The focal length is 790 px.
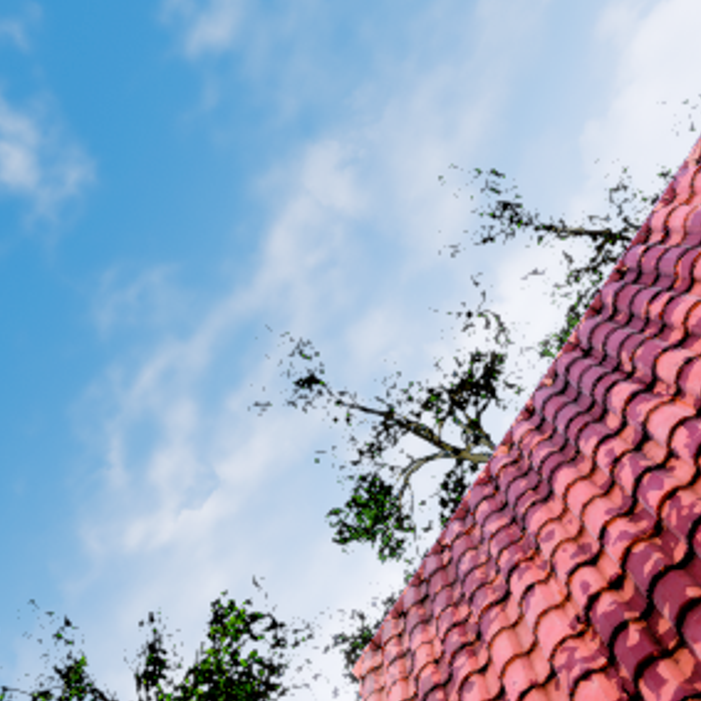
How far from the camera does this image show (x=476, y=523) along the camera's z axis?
1047 centimetres

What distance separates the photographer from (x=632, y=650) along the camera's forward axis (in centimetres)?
635

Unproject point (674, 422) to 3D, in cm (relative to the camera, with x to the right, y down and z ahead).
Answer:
(259, 60, 746)

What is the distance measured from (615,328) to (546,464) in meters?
1.74

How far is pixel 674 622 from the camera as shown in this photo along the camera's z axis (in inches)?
242

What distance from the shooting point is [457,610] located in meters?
9.46

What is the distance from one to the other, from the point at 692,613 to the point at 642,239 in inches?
218

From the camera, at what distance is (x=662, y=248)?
9.66 m

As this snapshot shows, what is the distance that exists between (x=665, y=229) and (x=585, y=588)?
4.61m

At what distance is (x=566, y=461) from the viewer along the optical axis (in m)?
9.02

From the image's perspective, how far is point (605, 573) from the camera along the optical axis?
7352mm

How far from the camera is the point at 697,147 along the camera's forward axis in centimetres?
1042

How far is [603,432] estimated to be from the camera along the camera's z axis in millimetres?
8558

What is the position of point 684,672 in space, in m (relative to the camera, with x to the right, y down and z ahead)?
(2.11, 2.15, 5.94)

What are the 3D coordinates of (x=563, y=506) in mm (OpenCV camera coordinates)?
(1975, 1554, 8578)

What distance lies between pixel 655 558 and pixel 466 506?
4358 mm
